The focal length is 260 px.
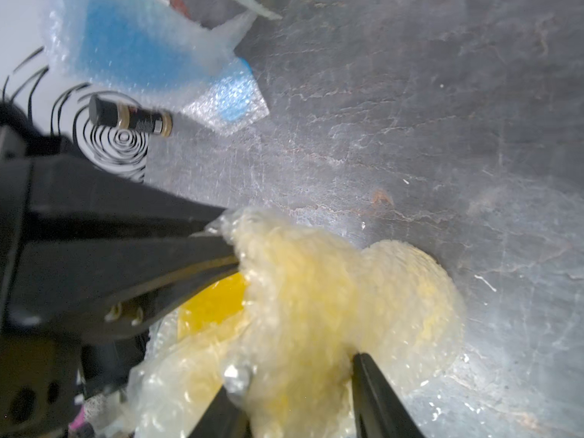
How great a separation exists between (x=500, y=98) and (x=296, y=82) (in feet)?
0.62

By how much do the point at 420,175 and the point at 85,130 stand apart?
60.5 cm

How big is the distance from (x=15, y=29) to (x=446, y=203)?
63.0cm

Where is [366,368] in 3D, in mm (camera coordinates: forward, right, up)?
(79, 23, -44)

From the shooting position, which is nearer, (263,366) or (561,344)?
(263,366)

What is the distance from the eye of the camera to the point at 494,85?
17.2cm

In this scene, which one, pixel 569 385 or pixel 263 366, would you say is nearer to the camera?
pixel 263 366

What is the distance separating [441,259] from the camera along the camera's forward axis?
0.20 meters

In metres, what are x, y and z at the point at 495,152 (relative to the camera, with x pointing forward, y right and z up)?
(0.173, 0.144, 0.044)

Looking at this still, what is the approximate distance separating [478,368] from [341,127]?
22.0 centimetres

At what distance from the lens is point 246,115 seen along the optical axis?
12.73 inches

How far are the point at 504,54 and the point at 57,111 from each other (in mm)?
645

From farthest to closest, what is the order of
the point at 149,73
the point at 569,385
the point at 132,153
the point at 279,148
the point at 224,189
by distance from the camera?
the point at 132,153
the point at 224,189
the point at 279,148
the point at 149,73
the point at 569,385

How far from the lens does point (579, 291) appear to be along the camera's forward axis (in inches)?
5.86

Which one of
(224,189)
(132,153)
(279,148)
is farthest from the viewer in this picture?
(132,153)

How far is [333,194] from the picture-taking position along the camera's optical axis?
259 millimetres

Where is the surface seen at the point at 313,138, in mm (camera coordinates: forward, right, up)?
(272, 23, 80)

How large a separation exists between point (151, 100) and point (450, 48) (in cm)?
28.8

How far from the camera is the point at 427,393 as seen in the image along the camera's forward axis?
208 mm

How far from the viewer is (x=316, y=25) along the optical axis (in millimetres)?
263

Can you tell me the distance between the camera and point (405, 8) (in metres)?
0.21

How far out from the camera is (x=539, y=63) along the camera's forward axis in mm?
157

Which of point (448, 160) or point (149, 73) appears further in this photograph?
point (149, 73)
